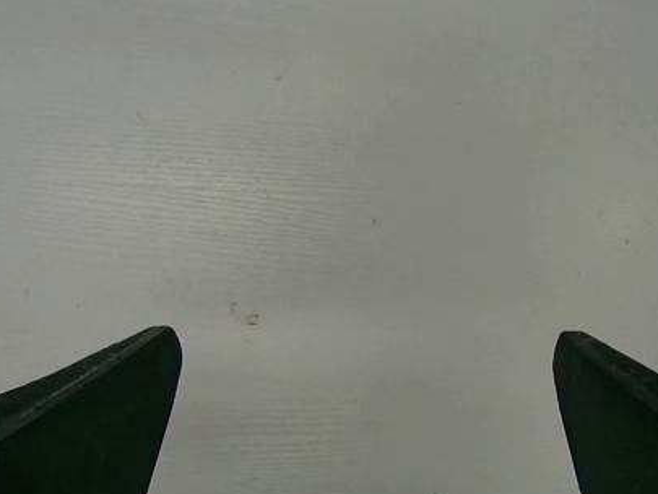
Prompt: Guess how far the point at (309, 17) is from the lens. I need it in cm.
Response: approximately 34.6 cm

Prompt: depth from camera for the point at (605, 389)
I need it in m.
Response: approximately 0.109 m

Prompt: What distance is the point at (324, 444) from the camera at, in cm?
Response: approximately 33.8 cm

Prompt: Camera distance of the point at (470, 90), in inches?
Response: approximately 14.1 in

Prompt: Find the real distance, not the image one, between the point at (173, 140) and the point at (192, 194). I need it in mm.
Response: approximately 29 mm

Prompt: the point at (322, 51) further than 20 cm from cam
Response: yes

